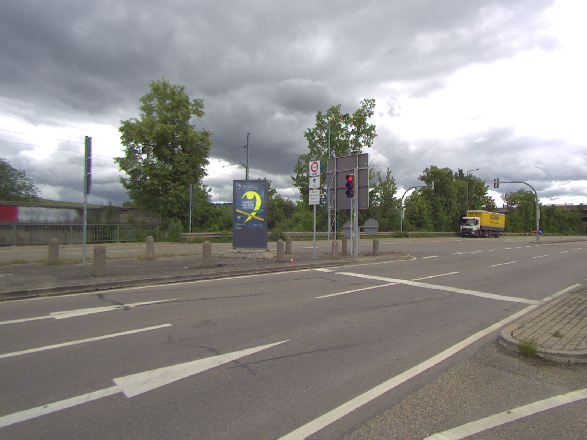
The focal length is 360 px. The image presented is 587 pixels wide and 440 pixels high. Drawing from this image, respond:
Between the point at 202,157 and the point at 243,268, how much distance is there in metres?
16.7

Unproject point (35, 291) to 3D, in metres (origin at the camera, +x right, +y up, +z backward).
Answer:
(-4.91, -1.31, -7.26)

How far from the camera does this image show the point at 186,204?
25.2 meters

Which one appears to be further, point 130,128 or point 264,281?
point 130,128

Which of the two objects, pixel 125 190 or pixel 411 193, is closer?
pixel 125 190

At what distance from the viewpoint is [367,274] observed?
395 inches

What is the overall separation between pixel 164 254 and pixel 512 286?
36.5 feet

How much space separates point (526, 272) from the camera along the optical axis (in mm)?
11018

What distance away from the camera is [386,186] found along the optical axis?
4639 centimetres

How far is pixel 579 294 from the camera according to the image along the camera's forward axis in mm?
6645

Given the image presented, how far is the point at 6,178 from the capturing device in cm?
4631

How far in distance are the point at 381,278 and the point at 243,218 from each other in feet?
22.4

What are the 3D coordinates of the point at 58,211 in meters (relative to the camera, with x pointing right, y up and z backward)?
(-15.93, 0.54, -25.79)

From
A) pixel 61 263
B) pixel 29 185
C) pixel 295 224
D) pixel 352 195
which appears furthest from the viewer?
pixel 29 185

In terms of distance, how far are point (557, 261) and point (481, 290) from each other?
9472 mm

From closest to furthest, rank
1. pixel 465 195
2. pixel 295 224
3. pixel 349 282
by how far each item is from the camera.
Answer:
1. pixel 349 282
2. pixel 295 224
3. pixel 465 195

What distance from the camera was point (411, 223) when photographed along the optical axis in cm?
4862

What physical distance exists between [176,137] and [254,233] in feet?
40.9

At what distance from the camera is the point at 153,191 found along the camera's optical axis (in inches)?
985

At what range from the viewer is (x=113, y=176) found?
25.6 m

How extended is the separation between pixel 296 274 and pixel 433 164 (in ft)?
161

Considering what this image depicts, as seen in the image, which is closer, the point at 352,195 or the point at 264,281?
the point at 264,281

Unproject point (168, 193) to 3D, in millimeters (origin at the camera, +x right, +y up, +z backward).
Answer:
(-8084, 1642, -24264)
